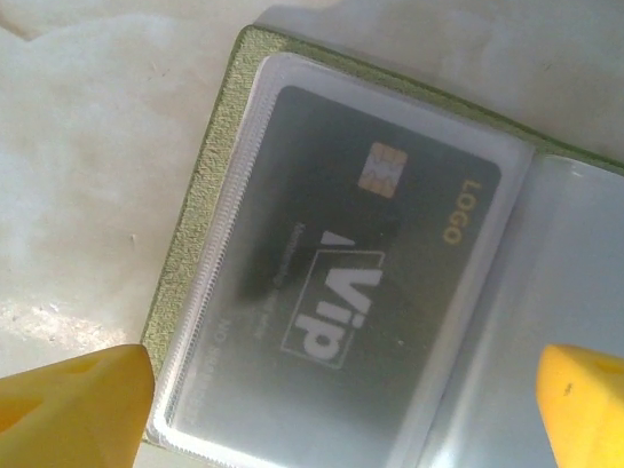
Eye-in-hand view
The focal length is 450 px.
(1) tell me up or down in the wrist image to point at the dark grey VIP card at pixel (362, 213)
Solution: Up.
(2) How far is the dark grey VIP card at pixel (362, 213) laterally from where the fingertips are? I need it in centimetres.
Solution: 0.4 cm to the right.
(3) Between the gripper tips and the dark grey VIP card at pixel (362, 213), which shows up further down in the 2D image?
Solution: The gripper tips.
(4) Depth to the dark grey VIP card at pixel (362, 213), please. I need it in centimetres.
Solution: 10.2 cm.
